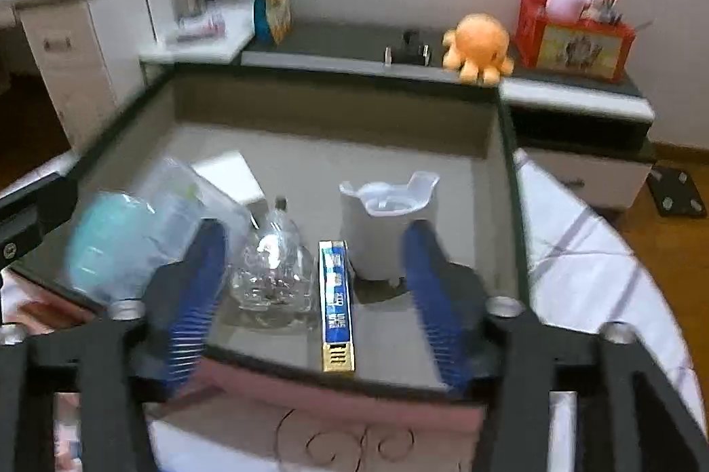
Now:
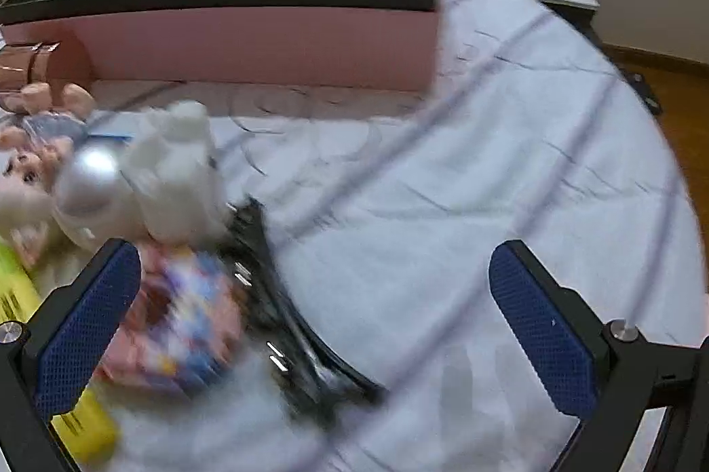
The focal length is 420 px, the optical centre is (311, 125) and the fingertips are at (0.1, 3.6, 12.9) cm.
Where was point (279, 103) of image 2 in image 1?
[331, 451]
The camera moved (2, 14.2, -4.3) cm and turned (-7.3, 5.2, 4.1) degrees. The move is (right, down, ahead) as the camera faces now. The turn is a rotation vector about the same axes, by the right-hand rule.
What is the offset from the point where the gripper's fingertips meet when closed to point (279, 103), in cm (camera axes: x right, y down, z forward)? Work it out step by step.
Same point in image 1: (331, 451)
Lens distortion: too large to triangulate
Depth by eye: about 21.3 cm
Right of the camera = (x - centre x) * depth / focal length = (279 - 311) * 21.3 / 420 = -1.6 cm
Down from the camera = (y - centre y) * depth / focal length = (103 - 125) * 21.3 / 420 = -1.1 cm
Offset = (right, down, depth) - fingertips = (-1.6, -1.1, 21.3) - (0.1, 3.6, 12.9) = (-1.7, -4.7, 8.4) cm
Between the fingers? no
